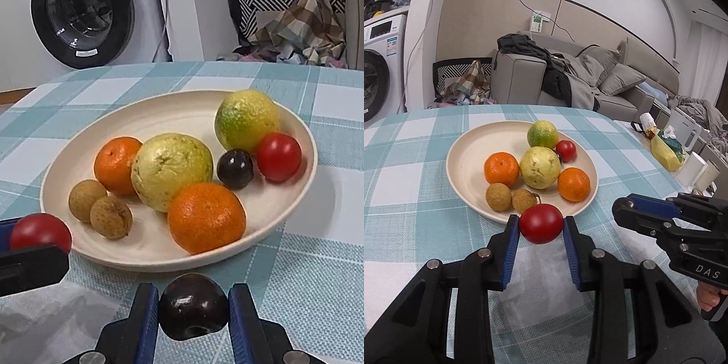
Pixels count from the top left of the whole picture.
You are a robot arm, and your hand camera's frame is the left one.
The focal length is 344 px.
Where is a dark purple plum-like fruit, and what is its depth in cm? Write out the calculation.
Position in the image: (193, 307)
Edges: (184, 274), (199, 337)
Apparent span = √((199 - 184)² + (337 - 274)²) = 65 px
True span ≈ 2.3 cm
Distance from the camera = focal length · true span / apparent span = 344 · 2.3 / 65 = 12.2 cm
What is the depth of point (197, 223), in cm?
17.2
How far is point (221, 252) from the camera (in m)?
0.166
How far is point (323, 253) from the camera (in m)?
0.188
